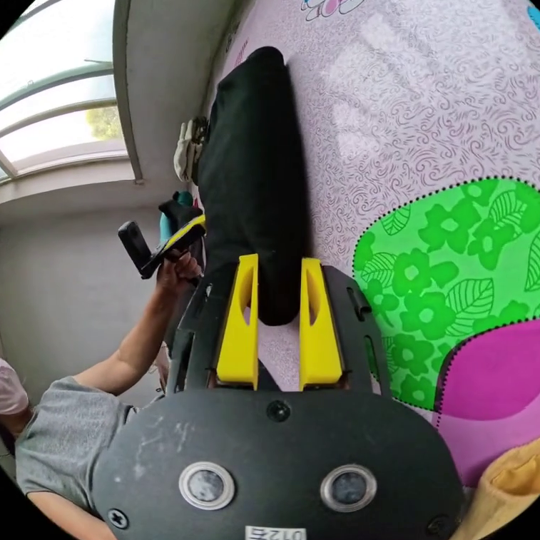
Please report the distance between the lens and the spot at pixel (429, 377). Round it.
0.10 m
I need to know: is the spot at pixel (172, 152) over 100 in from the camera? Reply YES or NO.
NO
